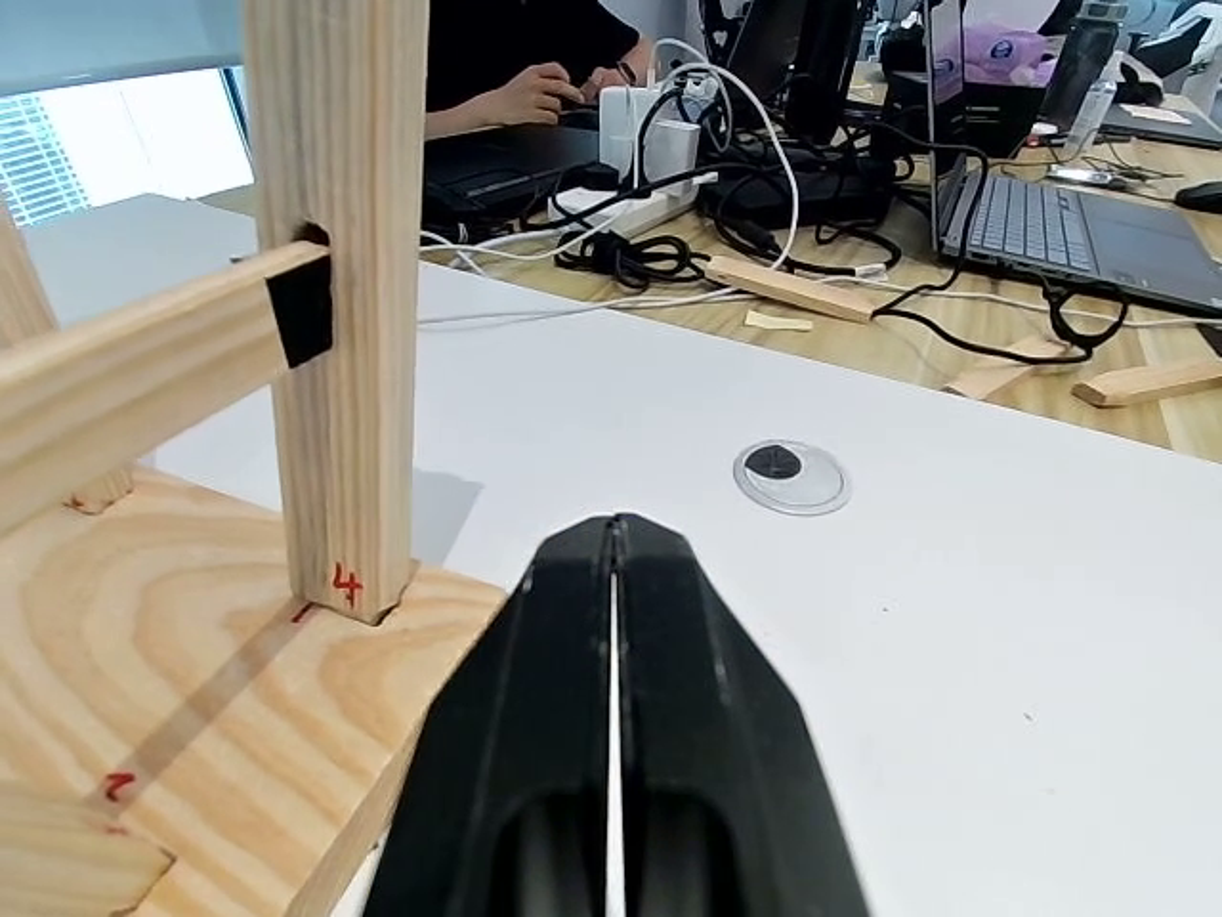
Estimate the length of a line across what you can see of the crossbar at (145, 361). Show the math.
True size ≈ 2.6 cm
Opposite edges: (116, 310), (185, 429)
Size in the image = √((185 − 116)² + (429 − 310)²) = 138 px
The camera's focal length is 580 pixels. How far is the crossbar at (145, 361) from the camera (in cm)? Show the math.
Depth = focal length × true size / size in the image = 580 × 2.6 / 138 = 10.9 cm
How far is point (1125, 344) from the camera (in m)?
0.43
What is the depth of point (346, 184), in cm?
13.5
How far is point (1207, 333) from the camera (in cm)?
44.4
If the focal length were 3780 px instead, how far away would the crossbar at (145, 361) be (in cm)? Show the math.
Depth = focal length × true size / size in the image = 3780 × 2.6 / 138 = 71.2 cm
